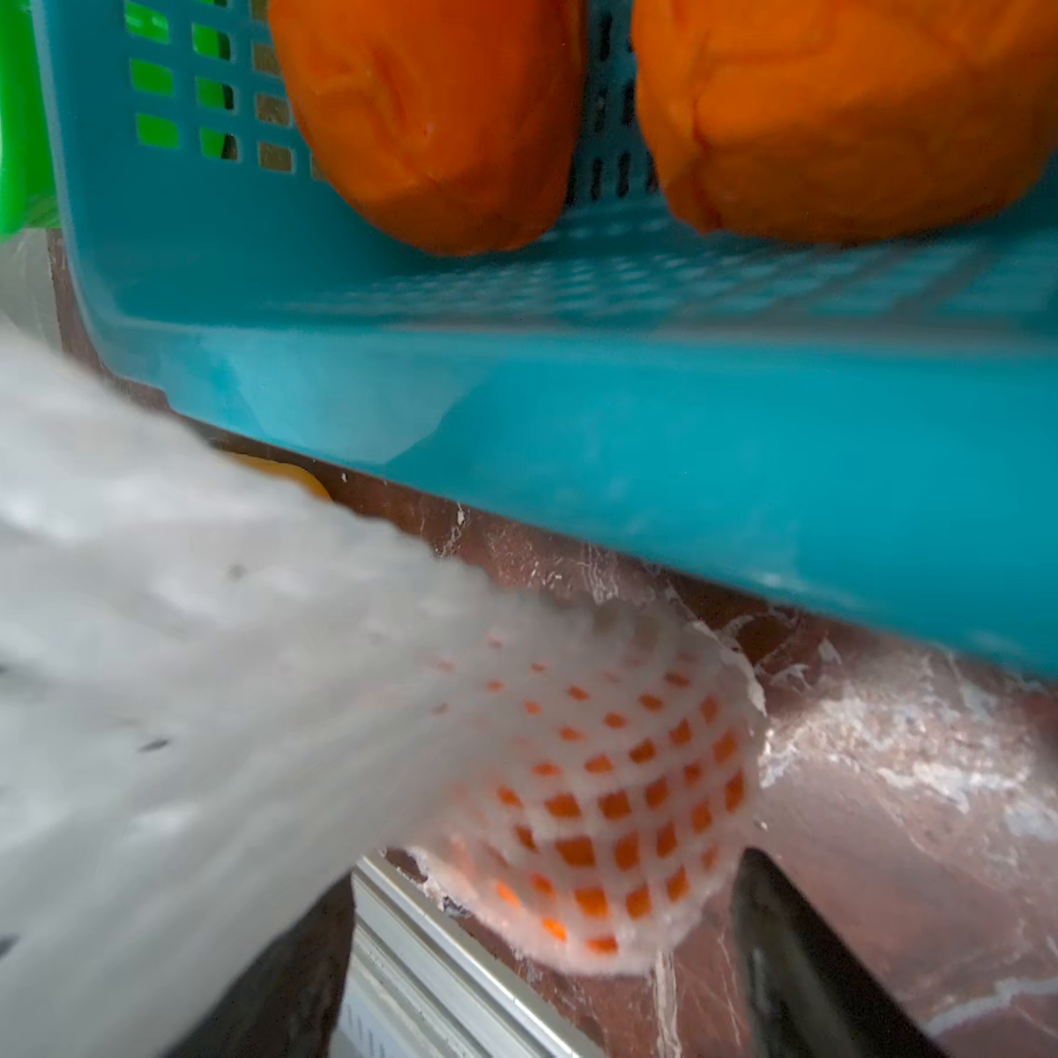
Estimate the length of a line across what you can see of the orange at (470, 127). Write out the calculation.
Real size: about 6.4 cm
Edges: (300, 127), (578, 127)
Size in pixels = 578 - 300 = 278 px
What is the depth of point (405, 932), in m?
0.295
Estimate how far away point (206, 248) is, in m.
0.154
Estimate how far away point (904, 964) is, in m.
0.140
